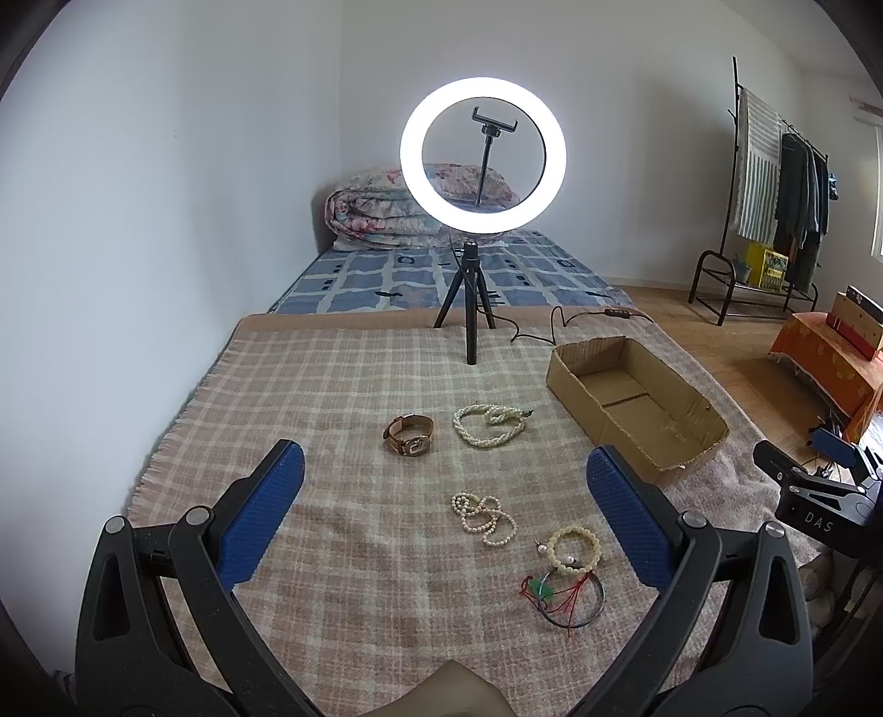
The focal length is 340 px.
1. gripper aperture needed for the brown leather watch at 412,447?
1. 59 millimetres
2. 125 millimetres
1
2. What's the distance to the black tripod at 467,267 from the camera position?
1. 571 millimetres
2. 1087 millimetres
1
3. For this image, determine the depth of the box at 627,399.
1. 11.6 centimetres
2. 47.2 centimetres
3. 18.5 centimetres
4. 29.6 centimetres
2
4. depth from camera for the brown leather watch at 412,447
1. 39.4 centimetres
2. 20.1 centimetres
1
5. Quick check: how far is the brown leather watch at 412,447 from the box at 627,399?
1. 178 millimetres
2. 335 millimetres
2
